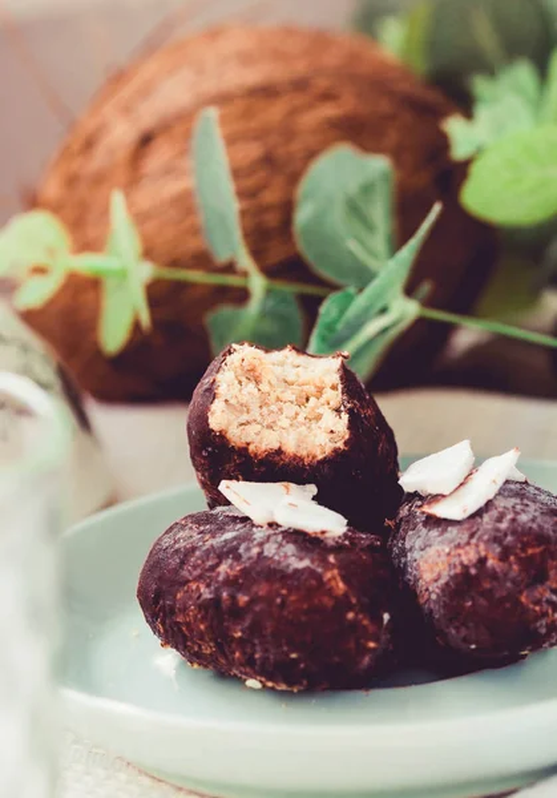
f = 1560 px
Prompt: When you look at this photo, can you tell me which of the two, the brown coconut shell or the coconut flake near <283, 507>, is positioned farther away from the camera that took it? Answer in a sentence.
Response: It's the brown coconut shell.

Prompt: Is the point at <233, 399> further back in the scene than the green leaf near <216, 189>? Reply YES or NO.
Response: NO

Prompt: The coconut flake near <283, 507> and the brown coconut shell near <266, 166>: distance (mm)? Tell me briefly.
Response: Somewhere around 174 mm.

